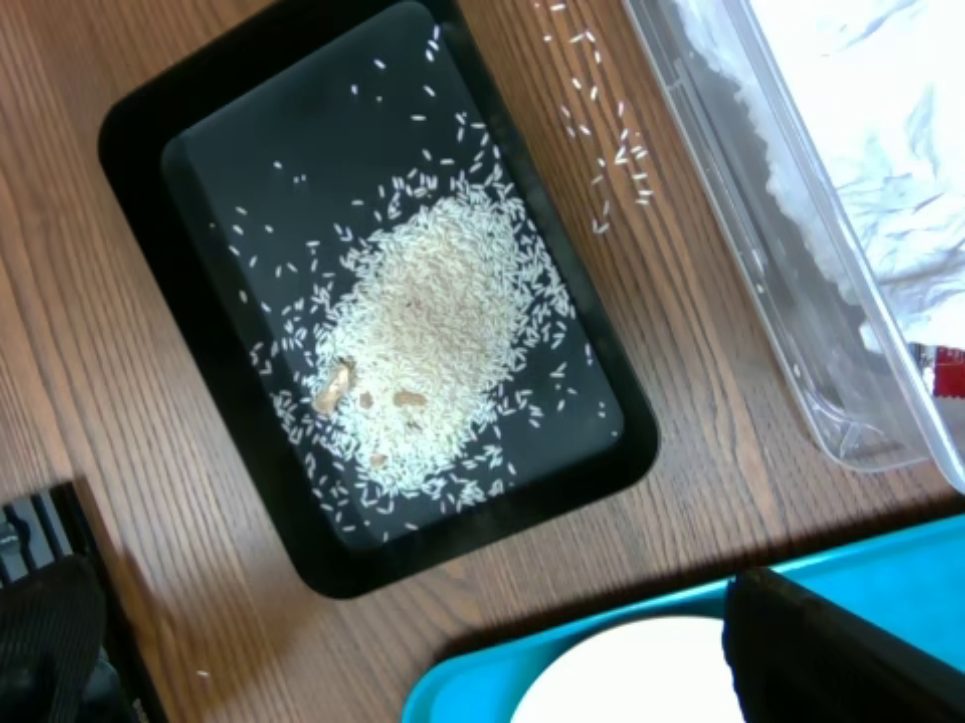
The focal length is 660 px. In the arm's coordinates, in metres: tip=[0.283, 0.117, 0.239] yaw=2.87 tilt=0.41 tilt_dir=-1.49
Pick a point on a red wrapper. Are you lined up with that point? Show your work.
Red wrapper: at (957, 372)
Where the gripper would land: (485, 395)
Offset right in the picture ≈ 0.186 m
Offset up in the picture ≈ 0.021 m
Picture right, in the arm's axes = (cos(yaw), sin(yaw)) = (cos(2.87), sin(2.87)) = (-0.963, 0.268)
Picture up, in the arm's axes = (-sin(yaw), cos(yaw)) = (-0.268, -0.963)
Move = offset right * picture right + offset up * picture up = 0.186 * (-0.963, 0.268) + 0.021 * (-0.268, -0.963) = (-0.185, 0.030) m
Goal = tip + move = (0.283, 0.117) + (-0.185, 0.030) = (0.098, 0.147) m
Length of the move = sqrt((-0.185)^2 + 0.030^2) = 0.187 m
Lined up (within 0.02 m)? 0.187 >= 0.02, so no
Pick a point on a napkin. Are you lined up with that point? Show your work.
Napkin: at (935, 181)
Where the gripper would land: (485, 395)
Offset right in the picture ≈ 0.181 m
Offset up in the picture ≈ 0.097 m
Picture right, in the arm's axes = (cos(yaw), sin(yaw)) = (cos(2.87), sin(2.87)) = (-0.963, 0.268)
Picture up, in the arm's axes = (-sin(yaw), cos(yaw)) = (-0.268, -0.963)
Move = offset right * picture right + offset up * picture up = 0.181 * (-0.963, 0.268) + 0.097 * (-0.268, -0.963) = (-0.200, -0.045) m
Goal = tip + move = (0.283, 0.117) + (-0.200, -0.045) = (0.083, 0.072) m
Length of the move = sqrt((-0.200)^2 + (-0.045)^2) = 0.205 m
Lined up (within 0.02 m)? 0.205 >= 0.02, so no
